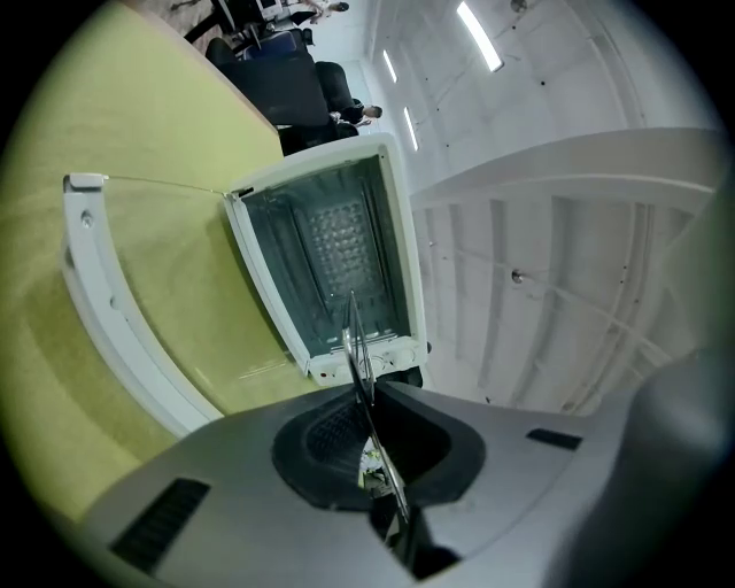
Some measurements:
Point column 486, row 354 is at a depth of 4.0 m.
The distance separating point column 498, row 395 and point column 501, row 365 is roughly 1.0 m.
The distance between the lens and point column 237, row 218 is 0.2 m.
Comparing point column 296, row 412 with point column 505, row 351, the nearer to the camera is point column 296, row 412.
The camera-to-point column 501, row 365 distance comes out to 3.4 m.
